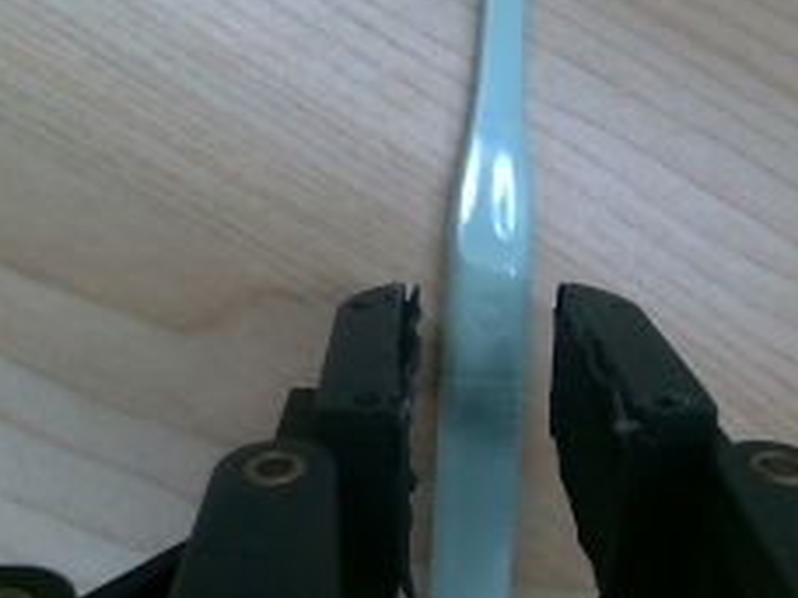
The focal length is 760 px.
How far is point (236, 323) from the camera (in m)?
0.116
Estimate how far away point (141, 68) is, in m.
0.110
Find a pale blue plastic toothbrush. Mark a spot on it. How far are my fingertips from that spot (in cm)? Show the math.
Where the fingertips would meet: at (482, 351), depth ≈ 11.2 cm
Pale blue plastic toothbrush: at (488, 299), depth ≈ 11.3 cm
Ahead = object depth − fingertip depth = 11.3 − 11.2 = 0.1 cm
Right of the fingertips ≈ 0.1 cm
Down from the fingertips ≈ -0.8 cm
Distance = √(ahead² + right² + down²) = √(0.1² + 0.1² + (-0.8)²) = 0.8 cm
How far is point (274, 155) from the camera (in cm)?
11.4
